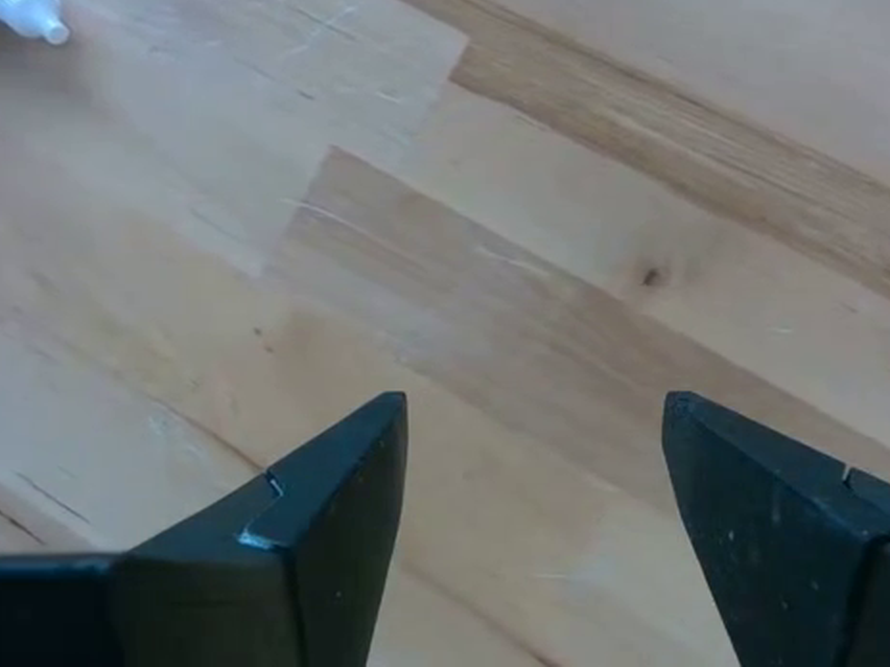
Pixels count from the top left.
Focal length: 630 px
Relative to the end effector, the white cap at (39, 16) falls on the left.
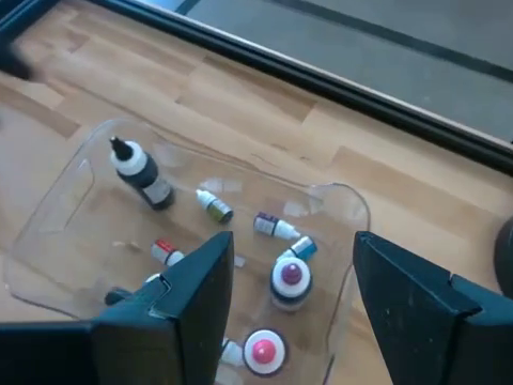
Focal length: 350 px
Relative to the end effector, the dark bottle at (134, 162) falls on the left.
